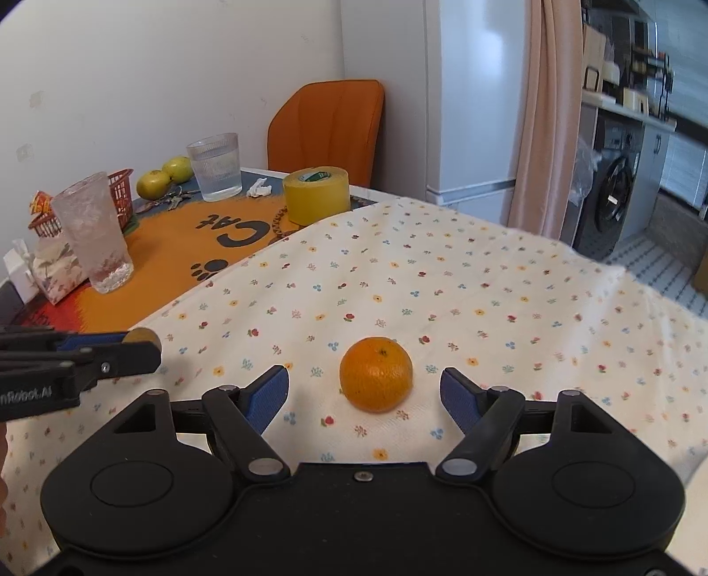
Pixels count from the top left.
Q1. If the small orange fruit at (375, 368) marks the destination, how far should the white fridge at (451, 63) travel left/right, up/down and forward/back as the camera sees it? Roughly is fine.
A1. left: 0.20 m, down: 0.59 m, back: 0.46 m

Q2. Is the small orange fruit at (375, 368) supposed to come closer to the camera or go farther from the camera to get to the yellow tape roll?
A2. farther

Q3. Taking the white fridge at (451, 63) as the reference point, is the yellow tape roll to the right or to the left in the picture?
A3. left

Q4. Compared to the yellow tape roll, is the white fridge at (451, 63) down or up on screen?
A4. up

